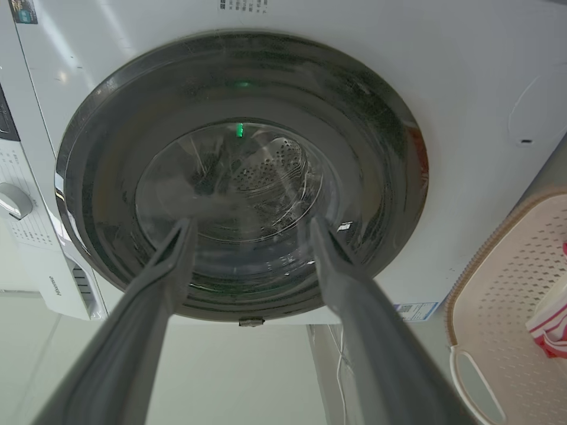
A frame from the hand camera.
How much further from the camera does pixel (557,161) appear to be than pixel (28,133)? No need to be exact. about 16 centimeters
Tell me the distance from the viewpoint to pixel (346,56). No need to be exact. about 30 centimeters
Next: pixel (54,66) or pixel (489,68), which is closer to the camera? pixel (54,66)
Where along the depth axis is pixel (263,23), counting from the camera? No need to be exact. about 29 centimeters
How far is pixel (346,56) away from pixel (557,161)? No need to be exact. about 41 centimeters
